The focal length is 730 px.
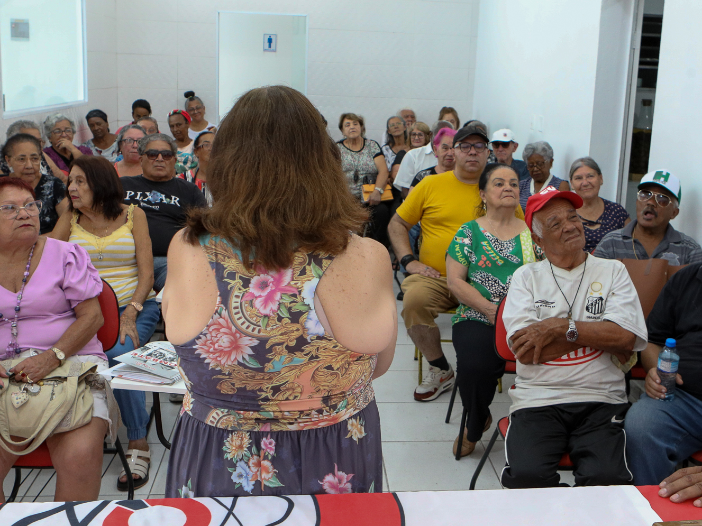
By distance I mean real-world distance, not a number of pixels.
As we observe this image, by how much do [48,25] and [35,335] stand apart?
5.56m

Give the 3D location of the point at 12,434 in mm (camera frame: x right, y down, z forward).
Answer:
(-1117, 567, 2550)

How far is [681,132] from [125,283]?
3145mm

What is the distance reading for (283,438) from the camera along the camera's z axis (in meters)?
1.61

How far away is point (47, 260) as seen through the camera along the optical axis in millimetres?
2758

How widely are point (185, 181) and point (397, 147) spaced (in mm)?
3854

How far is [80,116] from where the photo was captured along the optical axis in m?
8.06

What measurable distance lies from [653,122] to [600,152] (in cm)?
74

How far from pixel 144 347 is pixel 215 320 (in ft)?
4.87

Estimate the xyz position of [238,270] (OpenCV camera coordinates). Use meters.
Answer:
(-0.22, 0.01, 1.47)

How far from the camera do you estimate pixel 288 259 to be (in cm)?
146

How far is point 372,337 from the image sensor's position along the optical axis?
154 cm

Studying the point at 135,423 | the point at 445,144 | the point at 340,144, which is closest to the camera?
the point at 135,423

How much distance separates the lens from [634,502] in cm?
132

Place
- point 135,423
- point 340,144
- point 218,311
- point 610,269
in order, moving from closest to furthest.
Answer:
point 218,311, point 610,269, point 135,423, point 340,144

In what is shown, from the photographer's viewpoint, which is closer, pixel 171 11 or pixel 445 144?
pixel 445 144

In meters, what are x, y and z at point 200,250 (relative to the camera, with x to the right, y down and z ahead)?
(-0.30, -0.03, 1.49)

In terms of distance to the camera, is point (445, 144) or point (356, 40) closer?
point (445, 144)

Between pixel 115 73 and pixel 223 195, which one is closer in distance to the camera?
pixel 223 195

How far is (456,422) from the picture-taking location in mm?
3705

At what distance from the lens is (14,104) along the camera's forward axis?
20.8 ft

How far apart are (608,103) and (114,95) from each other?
264 inches

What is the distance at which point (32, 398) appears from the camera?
2536mm
